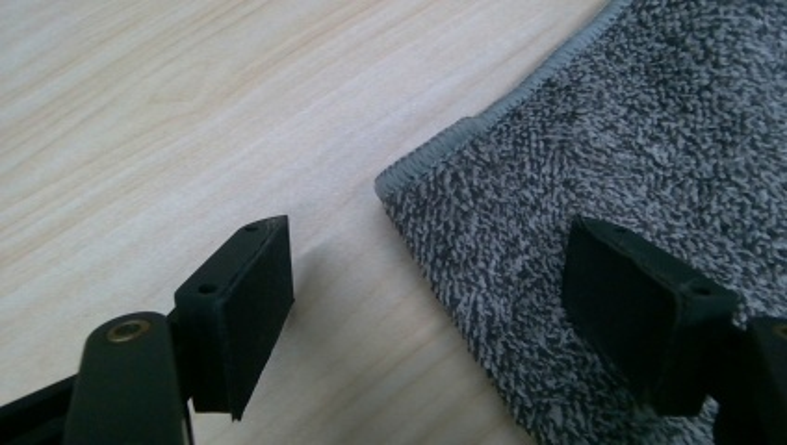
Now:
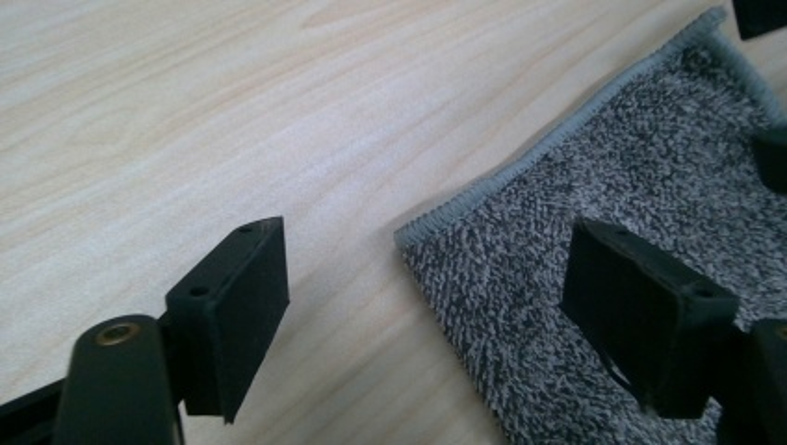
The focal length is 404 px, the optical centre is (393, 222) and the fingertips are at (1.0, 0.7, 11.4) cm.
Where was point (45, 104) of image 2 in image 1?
[128, 65]
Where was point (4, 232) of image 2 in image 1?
[102, 189]
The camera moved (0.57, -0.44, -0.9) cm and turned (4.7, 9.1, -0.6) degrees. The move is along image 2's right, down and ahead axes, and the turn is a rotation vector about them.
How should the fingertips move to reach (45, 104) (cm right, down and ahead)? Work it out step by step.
In image 1: (128, 65)
Lens distortion: small
Without the rotation = (128, 65) rotated by (-4.7, -9.1, 0.6) degrees = (37, 81)
Shift in y = 81 − 104 = -23 px
Pixels from centre = 81 − 222 = -141 px
Depth = (focal length × move down − pixels from centre × move ahead) ÷ shift = (404 × (-0.44) − (-141) × (-0.9)) ÷ (-23) = (-177.76 − 126.9) ÷ (-23) = -304.66 ÷ (-23) = 13.2 cm
Right of the camera = (x − centre x) × depth ÷ focal length = (45 − 393) × 13.2 ÷ 404 = -11.4 cm
Down from the camera = (y − centre y) × depth ÷ focal length = (104 − 222) × 13.2 ÷ 404 = -3.9 cm
Offset = (right, down, depth) − fingertips = (-11.4, -3.9, 13.2) − (1.0, 0.7, 11.4) = (-12.4, -4.6, 1.8) cm
Between the fingers? no
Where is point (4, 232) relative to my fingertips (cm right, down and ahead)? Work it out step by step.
In image 1: (102, 189)
Lens distortion: small
Without the rotation = (102, 189) rotated by (-4.7, -9.1, 0.6) degrees = (-7, 216)
Shift in y = 216 − 232 = -16 px
Pixels from centre = 216 − 222 = -6 px
Depth = (focal length × move down − pixels from centre × move ahead) ÷ shift = (404 × (-0.44) − (-6) × (-0.9)) ÷ (-16) = (-177.76 − 5.4) ÷ (-16) = -183.16 ÷ (-16) = 11.4 cm
Right of the camera = (x − centre x) × depth ÷ focal length = (4 − 393) × 11.4 ÷ 404 = -11.0 cm
Down from the camera = (y − centre y) × depth ÷ focal length = (232 − 222) × 11.4 ÷ 404 = 0.3 cm
Offset = (right, down, depth) − fingertips = (-11.0, 0.3, 11.4) − (1.0, 0.7, 11.4) = (-12.0, -0.4, 0.0) cm
Between the fingers? no
